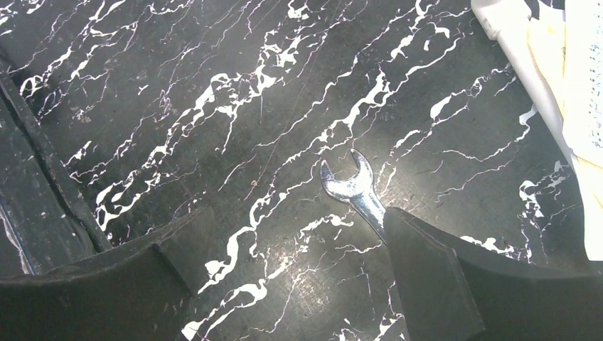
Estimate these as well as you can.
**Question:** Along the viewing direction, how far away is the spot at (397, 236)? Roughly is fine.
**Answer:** The camera is separated from the spot at (397, 236) by 13cm.

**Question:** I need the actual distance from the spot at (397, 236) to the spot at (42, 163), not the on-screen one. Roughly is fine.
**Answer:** The spot at (397, 236) and the spot at (42, 163) are 43cm apart.

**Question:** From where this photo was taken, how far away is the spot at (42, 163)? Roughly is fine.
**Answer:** The z-distance from the camera to the spot at (42, 163) is 37cm.

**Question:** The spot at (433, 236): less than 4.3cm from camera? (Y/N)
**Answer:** N.

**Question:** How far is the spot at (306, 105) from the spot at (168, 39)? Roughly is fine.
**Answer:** In the real scene, the spot at (306, 105) and the spot at (168, 39) are separated by 19cm, point to point.

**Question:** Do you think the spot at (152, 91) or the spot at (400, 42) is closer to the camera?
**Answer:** The spot at (152, 91) and the spot at (400, 42) differ in depth, and the closer of them is the spot at (400, 42).

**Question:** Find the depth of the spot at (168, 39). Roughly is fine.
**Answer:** The picture puts the spot at (168, 39) at a depth of 36cm.

